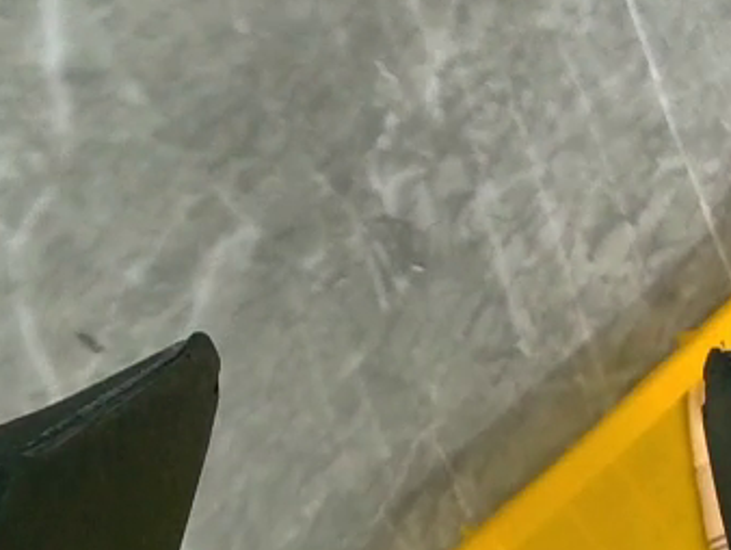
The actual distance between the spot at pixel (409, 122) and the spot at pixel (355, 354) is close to 10 centimetres.
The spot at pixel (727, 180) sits 38 centimetres from the camera.
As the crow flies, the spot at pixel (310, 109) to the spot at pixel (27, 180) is 11 centimetres.
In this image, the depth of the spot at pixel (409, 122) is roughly 37 centimetres.
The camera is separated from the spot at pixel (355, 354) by 35 centimetres.
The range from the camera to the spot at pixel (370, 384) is 35 centimetres.
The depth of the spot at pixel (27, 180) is 35 centimetres.
